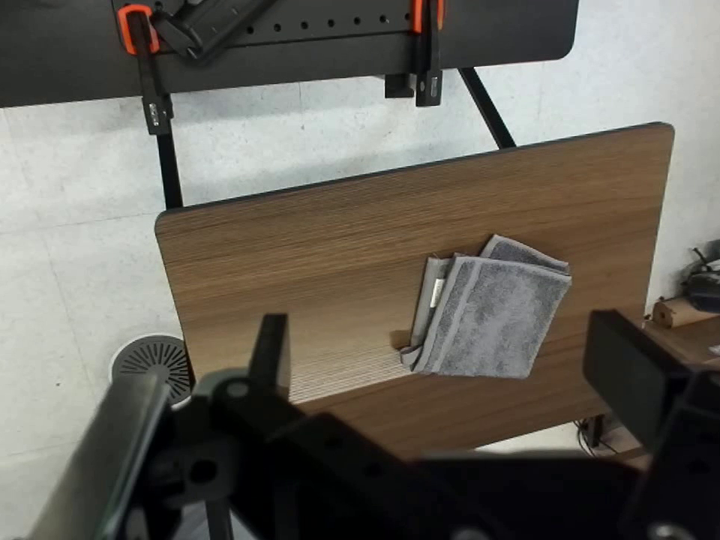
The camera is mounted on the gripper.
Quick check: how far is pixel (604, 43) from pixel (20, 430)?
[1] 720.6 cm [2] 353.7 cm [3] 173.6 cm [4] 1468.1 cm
[3] 173.6 cm
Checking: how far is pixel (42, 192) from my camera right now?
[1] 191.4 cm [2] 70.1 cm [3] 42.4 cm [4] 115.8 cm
[4] 115.8 cm
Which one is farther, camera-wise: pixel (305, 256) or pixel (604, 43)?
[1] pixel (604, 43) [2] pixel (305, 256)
[1] pixel (604, 43)
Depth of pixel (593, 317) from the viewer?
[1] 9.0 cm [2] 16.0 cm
[2] 16.0 cm
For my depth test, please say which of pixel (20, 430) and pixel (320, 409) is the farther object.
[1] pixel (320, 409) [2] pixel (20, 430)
[2] pixel (20, 430)
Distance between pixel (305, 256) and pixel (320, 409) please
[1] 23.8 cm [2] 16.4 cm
[1] 23.8 cm
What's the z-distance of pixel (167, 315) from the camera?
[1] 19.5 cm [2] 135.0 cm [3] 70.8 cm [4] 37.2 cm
[2] 135.0 cm
